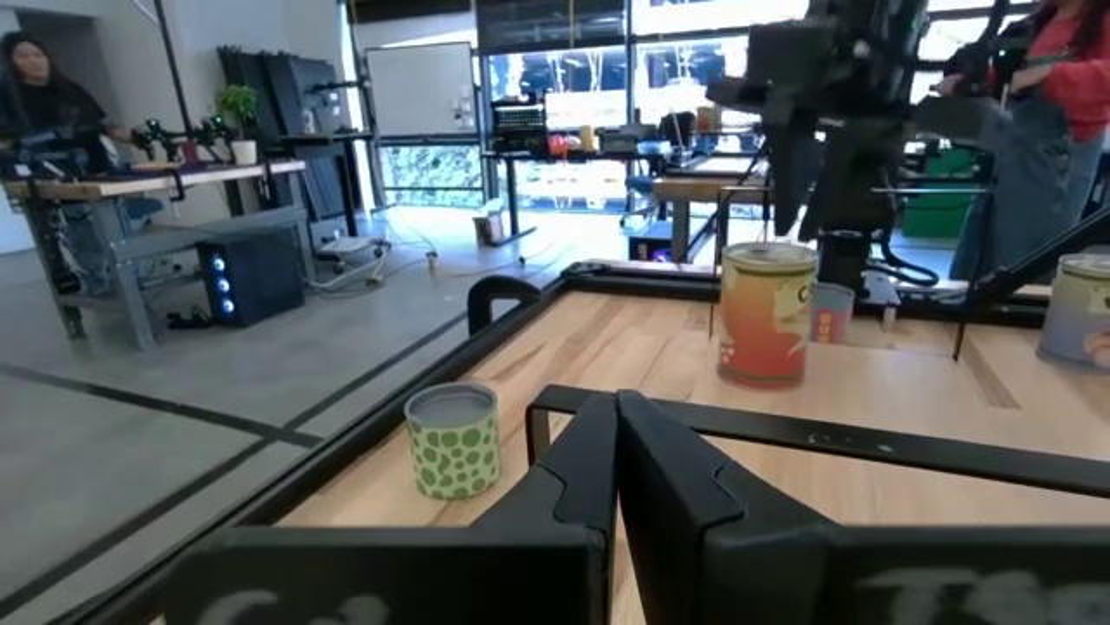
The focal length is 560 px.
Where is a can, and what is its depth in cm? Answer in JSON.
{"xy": [769, 271], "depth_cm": 40.1}
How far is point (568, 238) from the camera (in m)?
4.392
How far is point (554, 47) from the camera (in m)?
4.473
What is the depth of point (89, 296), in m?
2.841
